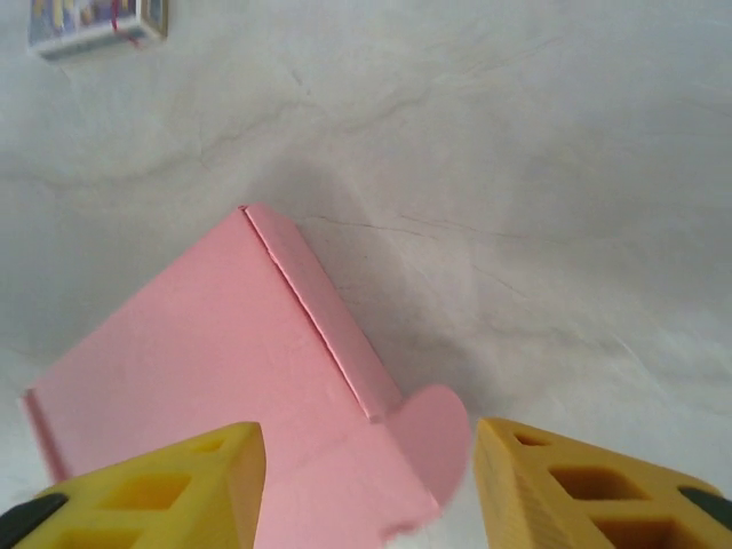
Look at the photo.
The sideways direction that takes the gripper away from the small printed packet is right.
to get centred horizontally in the frame, the box at pixel (195,367) needs to go right.
The small printed packet is the target; the vertical direction the box at pixel (195,367) needs to travel in the image is up.
